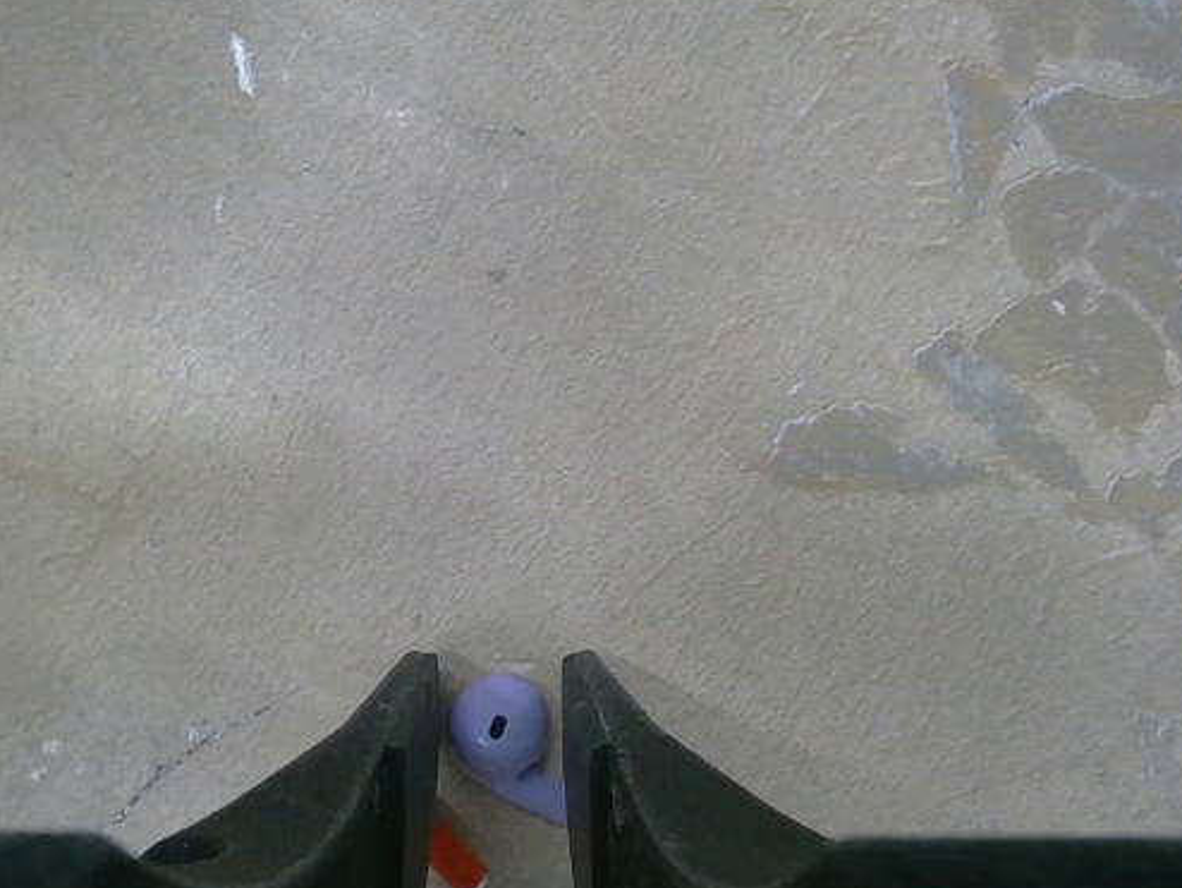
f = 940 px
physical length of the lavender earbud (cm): 2.1
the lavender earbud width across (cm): 1.3
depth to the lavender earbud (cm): 14.9
